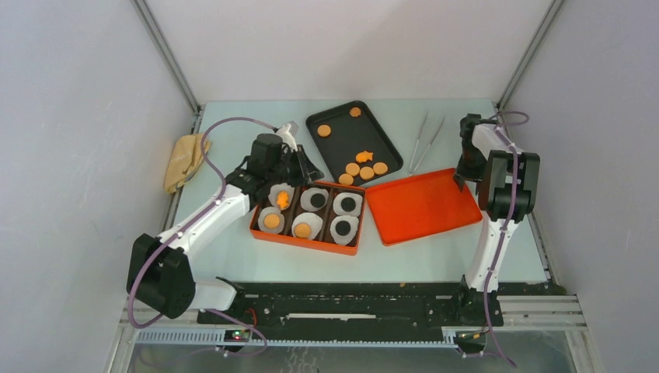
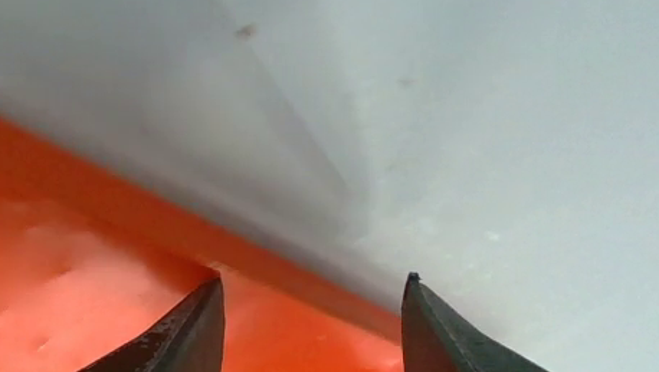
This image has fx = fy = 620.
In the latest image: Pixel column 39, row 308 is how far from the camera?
134 mm
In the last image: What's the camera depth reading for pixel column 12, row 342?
137 mm
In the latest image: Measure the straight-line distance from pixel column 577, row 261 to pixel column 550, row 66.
77 mm
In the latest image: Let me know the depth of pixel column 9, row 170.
107 mm
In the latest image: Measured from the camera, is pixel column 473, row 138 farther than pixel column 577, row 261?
nope
